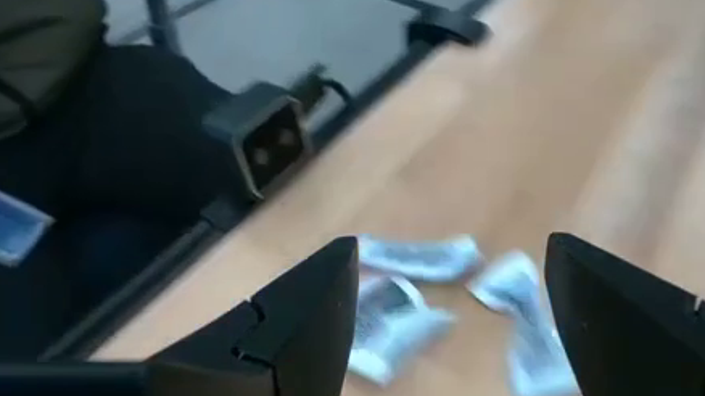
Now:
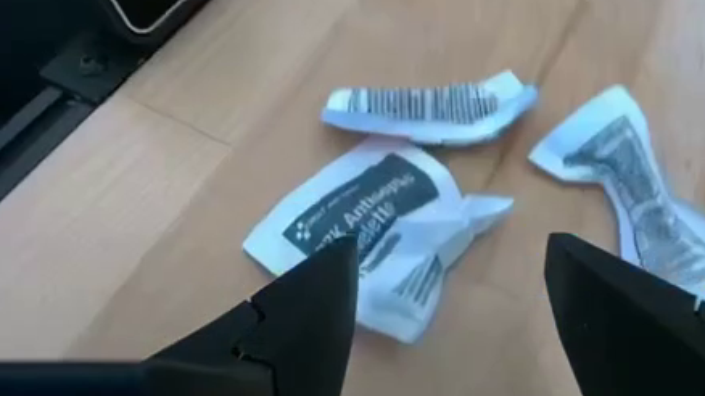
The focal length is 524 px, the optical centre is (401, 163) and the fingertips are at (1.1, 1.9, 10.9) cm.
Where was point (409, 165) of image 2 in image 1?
[400, 288]
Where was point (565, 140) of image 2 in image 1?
[492, 282]
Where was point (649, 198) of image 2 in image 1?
[536, 323]
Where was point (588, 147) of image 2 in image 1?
[505, 288]
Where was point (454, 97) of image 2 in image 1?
[433, 250]
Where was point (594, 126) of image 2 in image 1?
[509, 275]
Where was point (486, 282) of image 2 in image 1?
[442, 363]
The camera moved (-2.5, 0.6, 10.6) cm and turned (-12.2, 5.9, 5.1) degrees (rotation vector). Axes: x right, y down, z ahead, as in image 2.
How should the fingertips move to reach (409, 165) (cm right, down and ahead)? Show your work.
Same point in image 1: (400, 288)
Lens distortion: small
Corrected for the turn = (400, 288) rotated by (12.2, -5.9, -5.1) degrees = (352, 176)
Parallax in x = 352 - 409 = -57 px
Pixels from centre = 352 - 401 = -49 px
Depth = (focal length * move right - pixels from centre * move ahead) / parallax = (524 * (-2.5) - (-49) * 10.6) / (-57) = (-1310 - (-519.4)) / (-57) = -790.6 / (-57) = 13.9 cm
Right of the camera = (x - centre x) * depth / focal length = (409 - 401) * 13.9 / 524 = 0.2 cm
Down from the camera = (y - centre y) * depth / focal length = (165 - 163) * 13.9 / 524 = 0.1 cm
Offset = (right, down, depth) - fingertips = (0.2, 0.1, 13.9) - (1.1, 1.9, 10.9) = (-0.9, -1.8, 3.0) cm
Would the fingertips close on that exact spot? no
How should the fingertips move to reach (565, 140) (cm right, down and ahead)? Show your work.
Same point in image 1: (492, 282)
Lens distortion: small
Corrected for the turn = (492, 282) rotated by (12.2, -5.9, -5.1) degrees = (441, 162)
Parallax in x = 441 - 565 = -124 px
Pixels from centre = 441 - 401 = 40 px
Depth = (focal length * move right - pixels from centre * move ahead) / parallax = (524 * (-2.5) - 40 * 10.6) / (-124) = (-1310 - 424) / (-124) = -1734 / (-124) = 14.0 cm
Right of the camera = (x - centre x) * depth / focal length = (565 - 401) * 14.0 / 524 = 4.4 cm
Down from the camera = (y - centre y) * depth / focal length = (140 - 163) * 14.0 / 524 = -0.6 cm
Offset = (right, down, depth) - fingertips = (4.4, -0.6, 14.0) - (1.1, 1.9, 10.9) = (3.3, -2.5, 3.1) cm
Would the fingertips close on that exact spot? no
